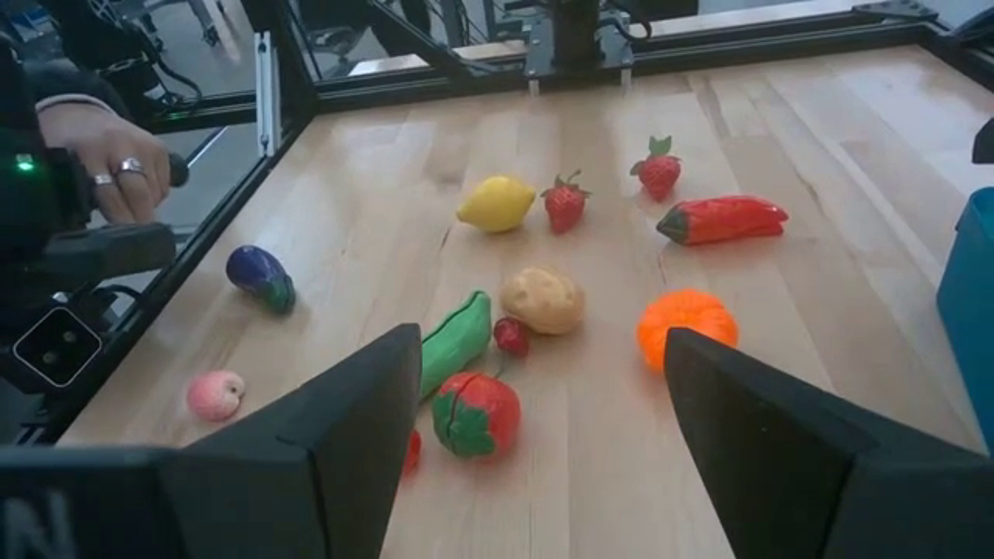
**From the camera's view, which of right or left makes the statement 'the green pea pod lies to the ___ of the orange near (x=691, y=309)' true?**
left

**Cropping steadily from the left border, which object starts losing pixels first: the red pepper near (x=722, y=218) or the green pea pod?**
the green pea pod

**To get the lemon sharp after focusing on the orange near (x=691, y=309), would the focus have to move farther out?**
yes

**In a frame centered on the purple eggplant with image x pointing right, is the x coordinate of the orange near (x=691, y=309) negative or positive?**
positive

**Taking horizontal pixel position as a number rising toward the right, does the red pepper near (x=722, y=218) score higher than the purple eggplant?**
yes

